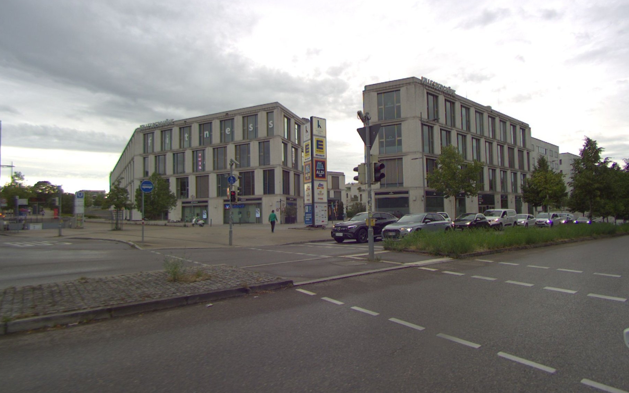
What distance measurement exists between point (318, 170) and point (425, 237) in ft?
64.3

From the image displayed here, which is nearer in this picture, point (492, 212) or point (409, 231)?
point (409, 231)

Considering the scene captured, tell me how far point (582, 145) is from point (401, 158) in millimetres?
17157

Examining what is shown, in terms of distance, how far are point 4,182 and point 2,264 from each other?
1842 inches

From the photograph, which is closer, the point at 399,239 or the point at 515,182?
the point at 399,239

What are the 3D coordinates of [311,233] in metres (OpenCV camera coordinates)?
(-0.18, 2.20, 21.08)

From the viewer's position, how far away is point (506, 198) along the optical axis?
55596mm

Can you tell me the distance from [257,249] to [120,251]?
4.92 metres

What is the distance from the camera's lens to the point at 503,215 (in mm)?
29659

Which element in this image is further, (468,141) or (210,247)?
(468,141)

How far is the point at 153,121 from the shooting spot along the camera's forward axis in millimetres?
57353

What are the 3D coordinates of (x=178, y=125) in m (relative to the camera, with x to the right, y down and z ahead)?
(-22.29, -11.16, 55.41)

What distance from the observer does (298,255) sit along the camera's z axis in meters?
10.5

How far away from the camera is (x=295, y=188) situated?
5388 cm

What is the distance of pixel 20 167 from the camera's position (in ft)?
144

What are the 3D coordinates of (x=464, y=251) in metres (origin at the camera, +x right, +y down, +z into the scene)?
(4.77, 1.69, 10.90)

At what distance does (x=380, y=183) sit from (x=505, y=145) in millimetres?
28518

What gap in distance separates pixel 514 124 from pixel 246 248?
61777 millimetres

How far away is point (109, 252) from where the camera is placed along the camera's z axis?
37.9ft

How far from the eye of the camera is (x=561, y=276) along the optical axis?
23.4ft

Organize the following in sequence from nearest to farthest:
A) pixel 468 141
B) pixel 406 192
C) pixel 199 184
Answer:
pixel 406 192
pixel 468 141
pixel 199 184

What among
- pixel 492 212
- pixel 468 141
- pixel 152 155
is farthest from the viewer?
pixel 152 155

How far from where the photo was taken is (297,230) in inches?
960
